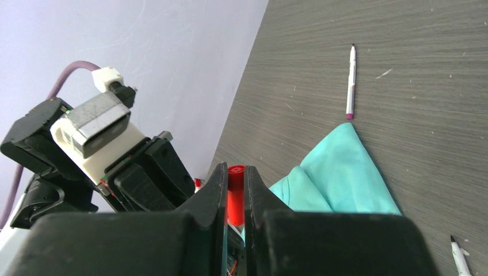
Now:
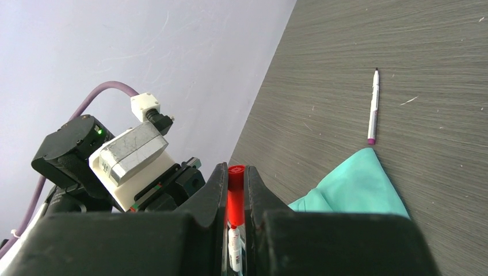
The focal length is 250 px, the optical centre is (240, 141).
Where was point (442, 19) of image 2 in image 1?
out of view
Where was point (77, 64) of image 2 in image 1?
[52, 56]
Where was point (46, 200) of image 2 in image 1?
[25, 190]
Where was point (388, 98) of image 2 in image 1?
[364, 73]
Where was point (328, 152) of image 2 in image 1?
[310, 130]
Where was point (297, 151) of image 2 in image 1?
[280, 132]
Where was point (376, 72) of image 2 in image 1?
[352, 47]
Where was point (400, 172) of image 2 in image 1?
[377, 143]
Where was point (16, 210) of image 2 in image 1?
[1, 208]
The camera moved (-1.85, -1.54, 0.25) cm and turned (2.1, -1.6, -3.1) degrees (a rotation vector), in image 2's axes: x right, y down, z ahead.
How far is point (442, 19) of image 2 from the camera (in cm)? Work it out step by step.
Same point in image 1: out of view, so can't triangulate
Depth by eye ≈ 35.3 cm
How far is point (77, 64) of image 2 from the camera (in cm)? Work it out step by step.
Same point in image 1: (52, 56)
Lens distortion: small
With the camera's turn undone = (52, 56) rotated by (-2.1, 1.6, 3.1) degrees = (69, 58)
Parallax in x = 69 - 77 = -8 px, too small to triangulate
Depth by eye ≈ 57.0 cm
